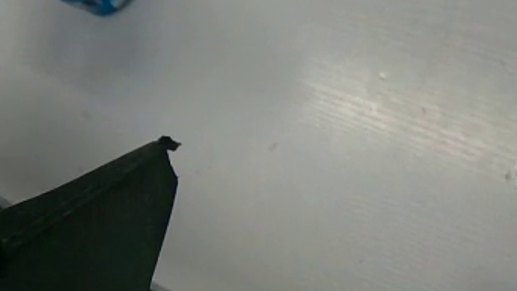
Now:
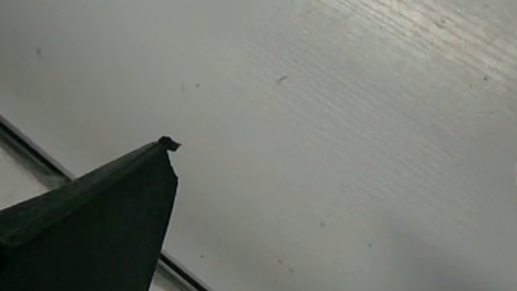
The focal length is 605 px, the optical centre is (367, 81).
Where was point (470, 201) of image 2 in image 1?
[431, 209]
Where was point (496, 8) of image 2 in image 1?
[422, 59]
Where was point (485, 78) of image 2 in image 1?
[424, 112]
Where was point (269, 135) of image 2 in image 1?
[270, 195]
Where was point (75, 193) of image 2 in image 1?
on the gripper
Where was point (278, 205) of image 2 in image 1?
[286, 250]
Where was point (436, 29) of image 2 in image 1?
[382, 85]
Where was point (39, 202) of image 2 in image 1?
on the gripper
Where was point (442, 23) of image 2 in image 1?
[385, 79]
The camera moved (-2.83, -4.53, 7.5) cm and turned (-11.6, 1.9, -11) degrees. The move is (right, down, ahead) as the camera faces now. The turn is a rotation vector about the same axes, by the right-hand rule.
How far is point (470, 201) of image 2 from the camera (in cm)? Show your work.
Match in image 1: (431, 209)
Lens distortion: small
Corrected for the turn = (431, 209) rotated by (11.6, -1.9, 11) degrees = (396, 93)
Shift in y = 93 − 201 = -108 px
Pixels from centre = 93 − 81 = 12 px
Depth = (focal length × move down − pixels from centre × move ahead) ÷ shift = (605 × (-4.53) − 12 × 7.5) ÷ (-108) = (-2740.65 − 90) ÷ (-108) = -2830.65 ÷ (-108) = 26.2 cm
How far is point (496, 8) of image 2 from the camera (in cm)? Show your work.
Match in image 1: (422, 59)
Lens distortion: small
Corrected for the turn = (422, 59) rotated by (11.6, -1.9, 11) degrees = (418, -56)
Shift in x = 418 − 496 = -78 px
Pixels from centre = 418 − 367 = 51 px
Depth = (focal length × move right − pixels from centre × move ahead) ÷ shift = (605 × (-2.83) − 51 × 7.5) ÷ (-78) = (-1712.15 − 382.5) ÷ (-78) = -2094.65 ÷ (-78) = 26.9 cm
